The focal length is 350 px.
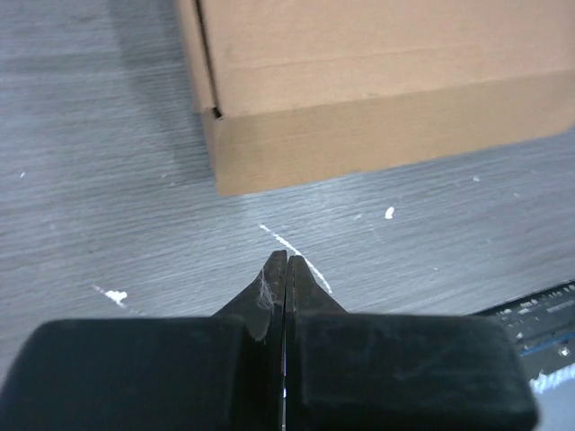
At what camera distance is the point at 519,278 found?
1.071 feet

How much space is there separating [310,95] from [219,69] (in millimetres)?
38

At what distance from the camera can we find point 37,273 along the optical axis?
19.2 cm

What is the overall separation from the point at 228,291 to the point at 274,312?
156 millimetres

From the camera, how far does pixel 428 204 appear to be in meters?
0.265

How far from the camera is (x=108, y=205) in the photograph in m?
0.194

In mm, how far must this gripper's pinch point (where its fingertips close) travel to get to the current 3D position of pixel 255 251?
84

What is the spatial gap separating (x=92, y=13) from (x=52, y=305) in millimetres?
158

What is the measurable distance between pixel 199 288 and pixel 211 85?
0.135m

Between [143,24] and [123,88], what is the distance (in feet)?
0.108

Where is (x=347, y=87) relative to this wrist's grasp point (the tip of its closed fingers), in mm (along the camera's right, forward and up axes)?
(28, 2, 73)

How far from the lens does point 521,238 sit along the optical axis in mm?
310

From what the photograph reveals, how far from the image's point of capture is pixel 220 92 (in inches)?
5.36

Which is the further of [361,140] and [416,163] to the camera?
[416,163]

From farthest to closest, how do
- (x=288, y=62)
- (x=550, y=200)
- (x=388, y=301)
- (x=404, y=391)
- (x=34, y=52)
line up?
1. (x=550, y=200)
2. (x=388, y=301)
3. (x=34, y=52)
4. (x=288, y=62)
5. (x=404, y=391)

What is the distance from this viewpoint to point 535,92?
187 mm

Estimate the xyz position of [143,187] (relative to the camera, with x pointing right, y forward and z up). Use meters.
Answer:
(-0.081, 0.197, 0.017)

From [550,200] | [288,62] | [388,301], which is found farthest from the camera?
[550,200]

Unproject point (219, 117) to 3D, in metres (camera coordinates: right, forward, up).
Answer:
(-0.027, 0.140, 0.040)

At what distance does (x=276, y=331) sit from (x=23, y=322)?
20.0 centimetres

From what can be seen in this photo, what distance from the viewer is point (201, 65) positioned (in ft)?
0.431

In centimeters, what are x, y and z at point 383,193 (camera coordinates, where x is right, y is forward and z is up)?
(6.7, 24.9, 1.7)

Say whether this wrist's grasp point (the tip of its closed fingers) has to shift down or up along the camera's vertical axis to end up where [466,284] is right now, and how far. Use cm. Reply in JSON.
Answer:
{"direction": "down", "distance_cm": 4.1}

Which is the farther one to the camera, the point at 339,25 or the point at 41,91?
the point at 41,91

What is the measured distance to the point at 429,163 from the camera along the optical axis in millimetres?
255

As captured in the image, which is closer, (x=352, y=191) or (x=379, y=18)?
(x=379, y=18)

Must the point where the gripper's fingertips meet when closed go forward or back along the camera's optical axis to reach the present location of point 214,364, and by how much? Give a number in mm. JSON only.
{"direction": "back", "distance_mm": 116}
